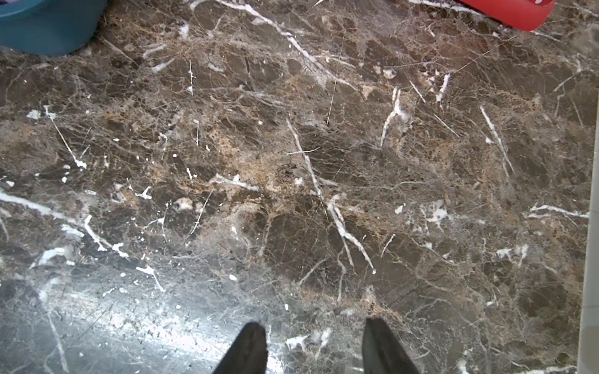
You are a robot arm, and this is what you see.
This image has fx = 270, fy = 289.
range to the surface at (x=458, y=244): 28.7 cm
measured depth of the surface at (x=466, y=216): 29.3 cm
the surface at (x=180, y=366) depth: 23.8 cm
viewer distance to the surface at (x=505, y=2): 30.0 cm
